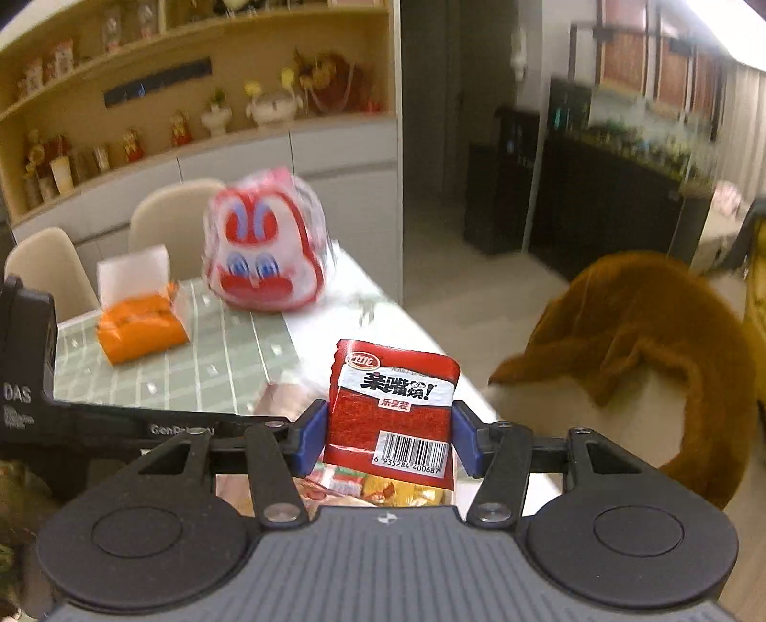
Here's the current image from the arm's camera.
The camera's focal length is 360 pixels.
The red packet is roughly 4.5 centimeters across.
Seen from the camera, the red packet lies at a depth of 12.5 centimeters.
